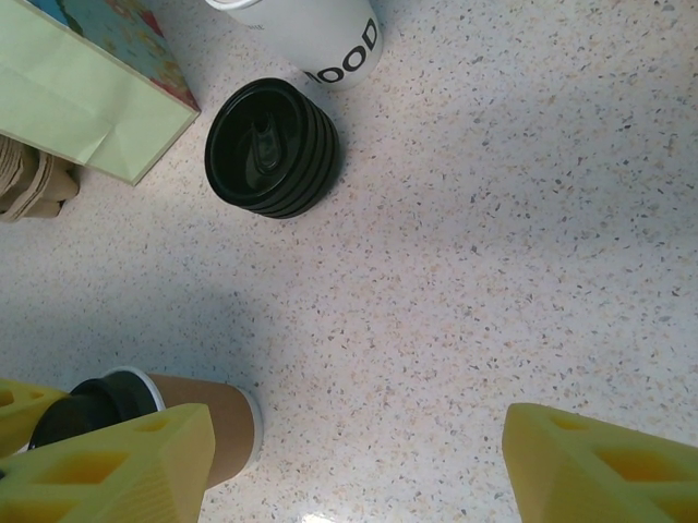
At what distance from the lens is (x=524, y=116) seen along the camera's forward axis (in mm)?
255

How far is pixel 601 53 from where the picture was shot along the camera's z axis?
241mm

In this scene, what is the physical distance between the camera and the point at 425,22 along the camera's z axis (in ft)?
1.004

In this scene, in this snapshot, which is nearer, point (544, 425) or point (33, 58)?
point (544, 425)

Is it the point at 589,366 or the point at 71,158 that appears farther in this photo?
the point at 71,158

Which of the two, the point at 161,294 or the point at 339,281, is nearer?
the point at 339,281

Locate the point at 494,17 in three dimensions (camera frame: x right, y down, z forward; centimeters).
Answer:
(9.5, -16.4, 27.9)

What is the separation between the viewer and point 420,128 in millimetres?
289

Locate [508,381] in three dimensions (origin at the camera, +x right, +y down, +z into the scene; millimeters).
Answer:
(85, 62, 229)

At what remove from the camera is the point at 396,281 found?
27.4 centimetres

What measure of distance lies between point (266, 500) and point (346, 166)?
0.240 meters

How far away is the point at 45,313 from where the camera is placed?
48.3 centimetres

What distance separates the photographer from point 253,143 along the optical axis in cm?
30.5

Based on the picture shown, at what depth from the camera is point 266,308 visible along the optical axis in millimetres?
322

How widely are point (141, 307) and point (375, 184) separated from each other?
25.4cm

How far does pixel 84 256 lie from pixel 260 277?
26.1 centimetres

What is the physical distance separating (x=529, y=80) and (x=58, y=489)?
289mm

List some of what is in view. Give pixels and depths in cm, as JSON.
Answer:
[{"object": "cups", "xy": [316, 33], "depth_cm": 26.9}, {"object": "bag", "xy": [76, 98], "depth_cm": 35.2}]
